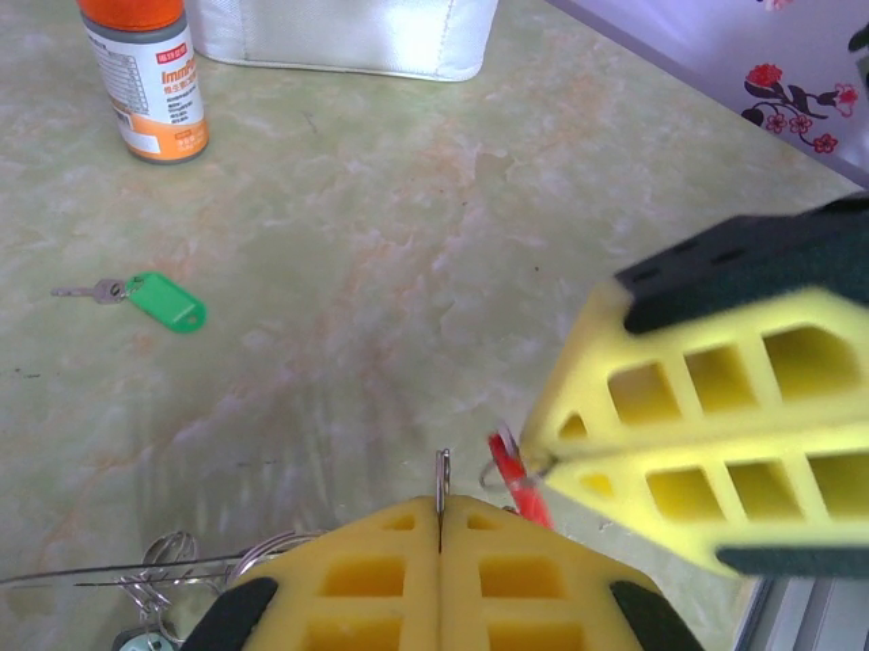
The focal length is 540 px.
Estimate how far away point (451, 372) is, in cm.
30.3
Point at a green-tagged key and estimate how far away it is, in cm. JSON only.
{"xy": [150, 290], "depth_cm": 28.9}
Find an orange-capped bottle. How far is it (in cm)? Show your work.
Pixel: (140, 37)
Edges: (107, 86), (194, 66)
Size in pixels = sqrt((194 - 107)^2 + (86 - 66)^2) = 89 px
Real size: about 5.0 cm
Distance = focal length * real size / size in pixels = 540 * 5.0 / 89 = 30.3 cm
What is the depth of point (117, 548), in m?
0.22
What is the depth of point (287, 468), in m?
0.26
